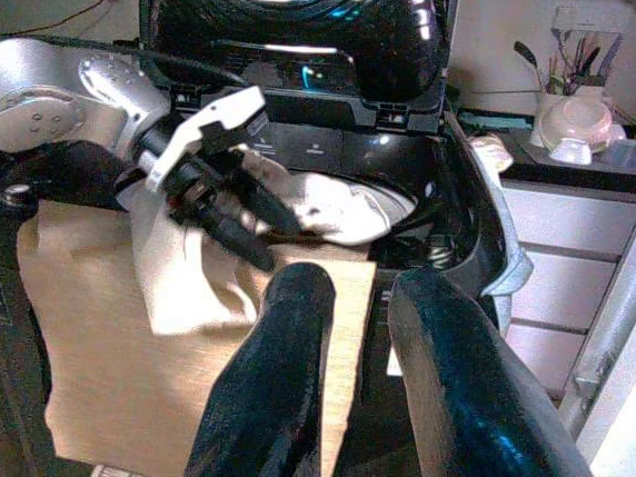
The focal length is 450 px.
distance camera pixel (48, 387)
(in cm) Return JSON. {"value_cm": 54.2}
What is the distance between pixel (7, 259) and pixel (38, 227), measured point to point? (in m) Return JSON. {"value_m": 0.071}
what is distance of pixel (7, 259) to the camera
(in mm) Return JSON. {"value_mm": 459}
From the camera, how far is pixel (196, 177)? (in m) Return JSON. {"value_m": 0.320}
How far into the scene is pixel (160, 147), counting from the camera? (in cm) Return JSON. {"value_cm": 32.7}
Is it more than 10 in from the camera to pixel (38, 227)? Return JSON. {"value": true}
